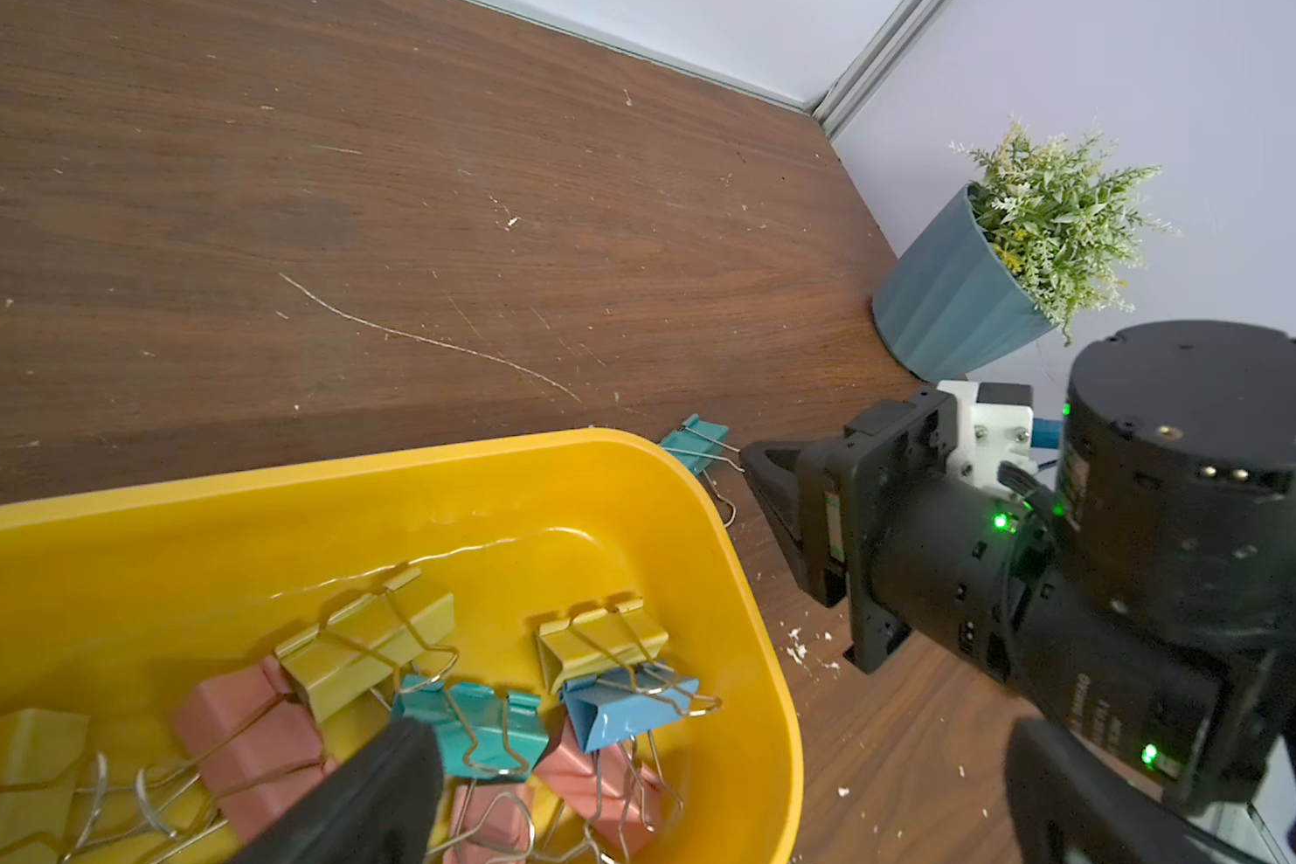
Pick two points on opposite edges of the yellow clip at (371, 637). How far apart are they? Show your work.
True size ≈ 2.8 cm
Edge pixels: (350, 603), (393, 672)
Apparent size = √((393 - 350)² + (672 - 603)²) = 81 px
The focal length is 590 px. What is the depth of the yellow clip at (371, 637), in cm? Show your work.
Depth = focal length × true size / apparent size = 590 × 2.8 / 81 = 20.4 cm
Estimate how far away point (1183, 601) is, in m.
0.13
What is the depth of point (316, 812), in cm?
7.0
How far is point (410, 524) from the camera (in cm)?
22.2
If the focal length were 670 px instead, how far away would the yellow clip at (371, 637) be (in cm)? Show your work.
Depth = focal length × true size / apparent size = 670 × 2.8 / 81 = 23.2 cm
